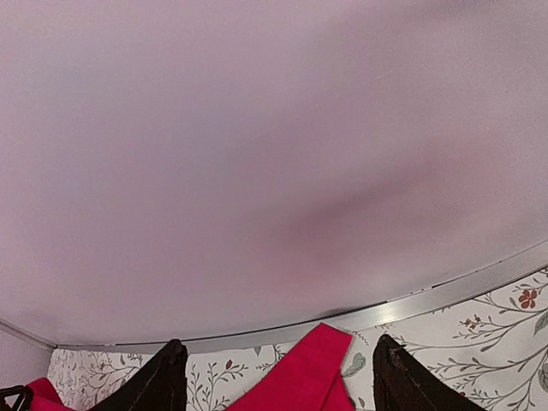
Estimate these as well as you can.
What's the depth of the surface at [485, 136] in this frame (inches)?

4.1 inches

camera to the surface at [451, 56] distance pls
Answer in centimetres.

8.0 centimetres

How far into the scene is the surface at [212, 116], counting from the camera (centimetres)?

10.3 centimetres

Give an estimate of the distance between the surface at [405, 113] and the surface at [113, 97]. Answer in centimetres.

11.1 centimetres

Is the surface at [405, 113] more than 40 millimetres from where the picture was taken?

yes

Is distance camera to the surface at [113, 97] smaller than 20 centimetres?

yes

